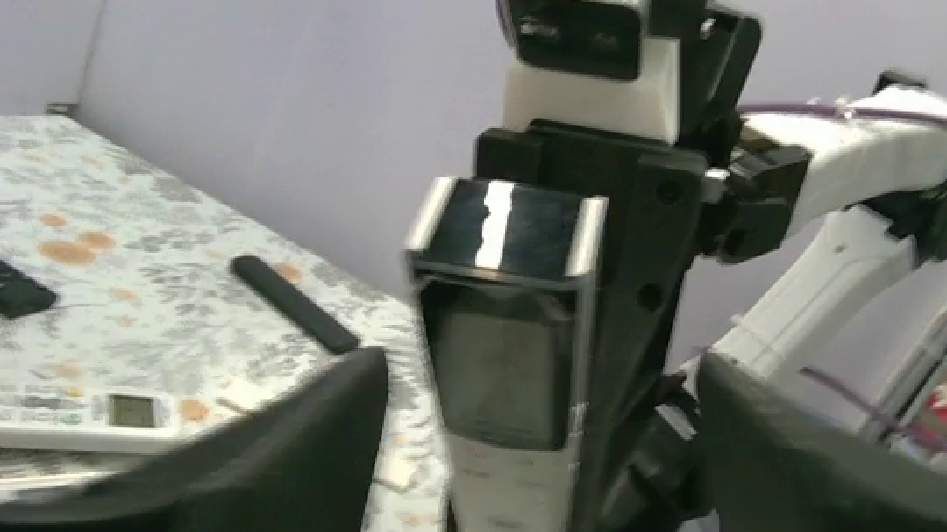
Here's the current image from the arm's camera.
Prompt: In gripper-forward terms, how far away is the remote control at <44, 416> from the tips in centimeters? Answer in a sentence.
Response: Along the gripper's pointing direction, the remote control at <44, 416> lies ahead of the fingertips by 9.9 cm.

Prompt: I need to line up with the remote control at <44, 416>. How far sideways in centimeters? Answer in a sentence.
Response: With respect to the gripper tips, the lateral displacement of the remote control at <44, 416> is 27.7 cm to the left.

